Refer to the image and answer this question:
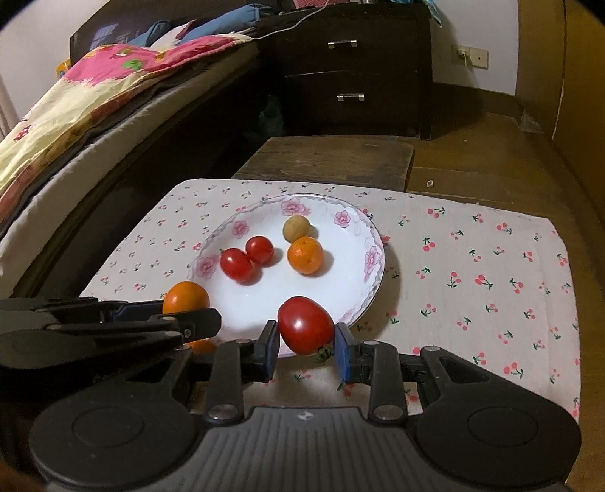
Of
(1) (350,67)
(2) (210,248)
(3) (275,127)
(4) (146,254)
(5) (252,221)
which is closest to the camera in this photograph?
(2) (210,248)

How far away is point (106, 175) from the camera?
394mm

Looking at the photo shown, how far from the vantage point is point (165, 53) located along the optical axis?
23.79 inches

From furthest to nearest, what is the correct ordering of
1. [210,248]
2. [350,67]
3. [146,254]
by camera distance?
[350,67] → [146,254] → [210,248]

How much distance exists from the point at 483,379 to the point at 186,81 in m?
0.734

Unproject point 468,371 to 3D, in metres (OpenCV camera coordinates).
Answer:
(0.050, 0.033, 0.071)

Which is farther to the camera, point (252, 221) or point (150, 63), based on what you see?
point (150, 63)

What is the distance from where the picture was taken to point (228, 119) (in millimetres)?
703

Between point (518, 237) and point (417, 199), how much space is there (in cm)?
12.7

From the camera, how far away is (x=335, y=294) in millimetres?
250

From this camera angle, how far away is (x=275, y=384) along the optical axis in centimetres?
21.3

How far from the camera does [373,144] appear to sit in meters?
0.436

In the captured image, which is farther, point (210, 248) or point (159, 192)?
point (159, 192)

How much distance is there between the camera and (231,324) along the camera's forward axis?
0.815ft

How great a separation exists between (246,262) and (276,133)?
83.6 cm

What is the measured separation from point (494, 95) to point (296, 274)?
1.334m

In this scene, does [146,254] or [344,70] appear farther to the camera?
[344,70]

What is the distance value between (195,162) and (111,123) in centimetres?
24.8

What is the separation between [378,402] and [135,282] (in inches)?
13.84

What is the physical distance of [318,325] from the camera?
136mm

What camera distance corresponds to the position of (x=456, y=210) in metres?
0.280

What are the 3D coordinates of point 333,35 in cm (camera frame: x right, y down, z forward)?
(8.9, -71.9, 67.0)

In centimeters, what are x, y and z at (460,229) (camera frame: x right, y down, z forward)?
(16.6, -3.6, 26.8)
